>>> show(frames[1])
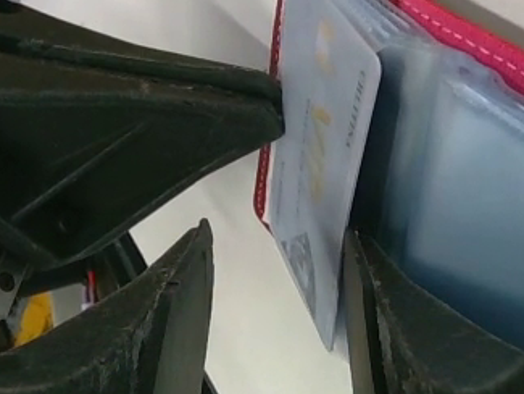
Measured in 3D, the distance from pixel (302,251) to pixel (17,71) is 8.8cm.
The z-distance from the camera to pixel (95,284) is 51.0cm.
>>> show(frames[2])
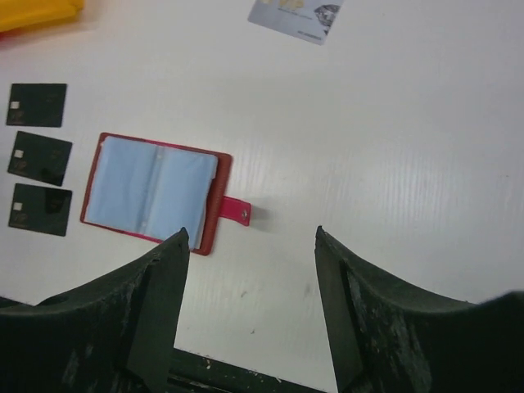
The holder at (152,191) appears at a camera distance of 32.9cm.
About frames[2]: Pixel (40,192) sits 37.3cm from the camera.
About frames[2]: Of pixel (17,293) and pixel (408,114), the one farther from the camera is pixel (17,293).
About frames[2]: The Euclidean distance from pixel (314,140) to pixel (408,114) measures 8.7cm.
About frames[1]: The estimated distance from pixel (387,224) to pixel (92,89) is 8.1cm.
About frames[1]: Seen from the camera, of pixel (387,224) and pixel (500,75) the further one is pixel (387,224).
